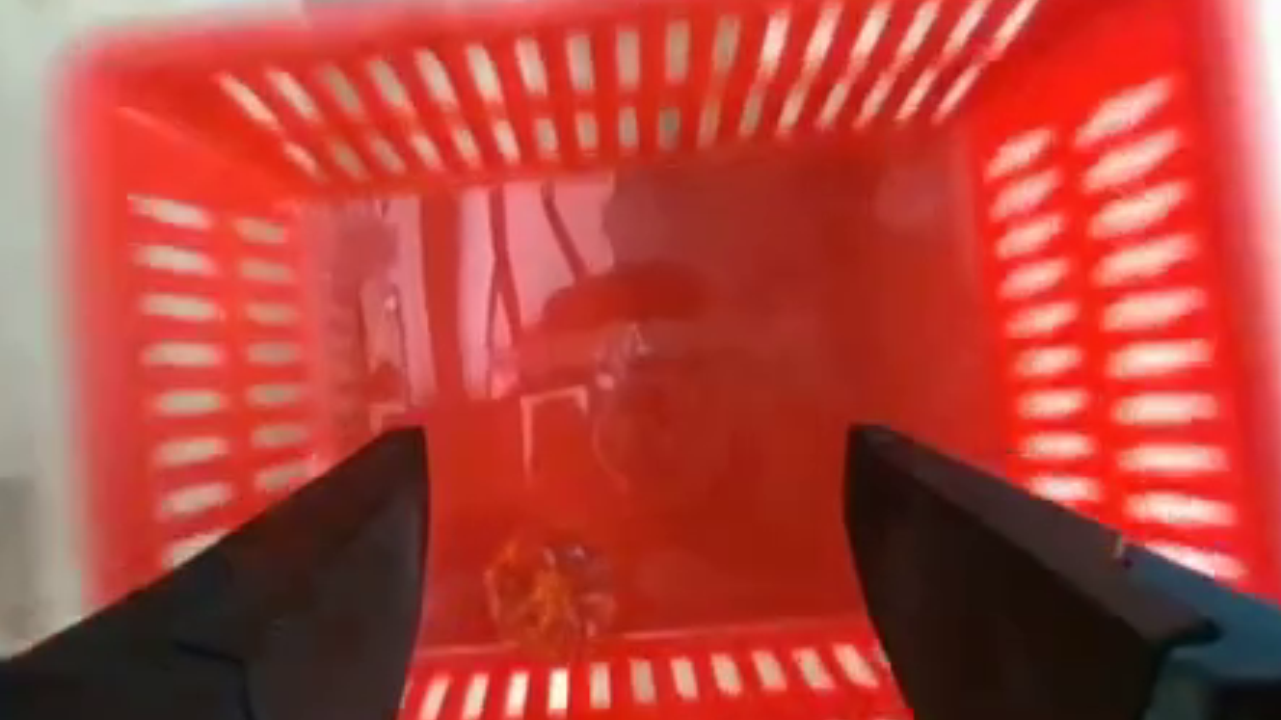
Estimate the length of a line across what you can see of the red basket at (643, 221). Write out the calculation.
Physical size ~ 15.2 cm
Opposite edges: (86, 477), (1269, 336)
Size in the image = sqrt((1269 - 86)**2 + (477 - 336)**2) = 1191 px
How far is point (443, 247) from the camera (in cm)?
17.7
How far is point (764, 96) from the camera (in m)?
0.15
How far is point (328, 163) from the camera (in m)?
0.16
